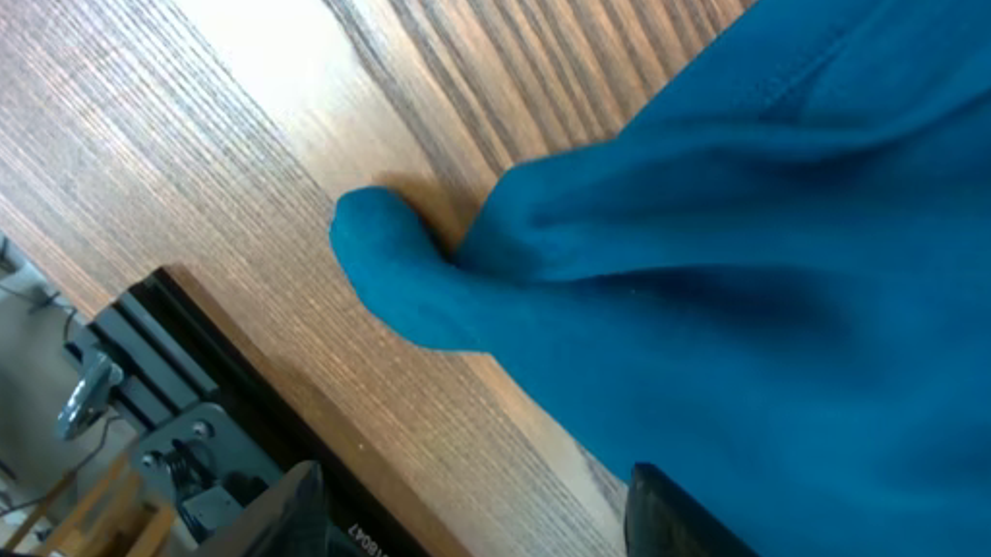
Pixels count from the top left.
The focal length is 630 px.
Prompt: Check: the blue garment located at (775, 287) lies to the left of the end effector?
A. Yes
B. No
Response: B.

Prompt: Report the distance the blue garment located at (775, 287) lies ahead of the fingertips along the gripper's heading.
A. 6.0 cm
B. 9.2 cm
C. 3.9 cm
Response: B.

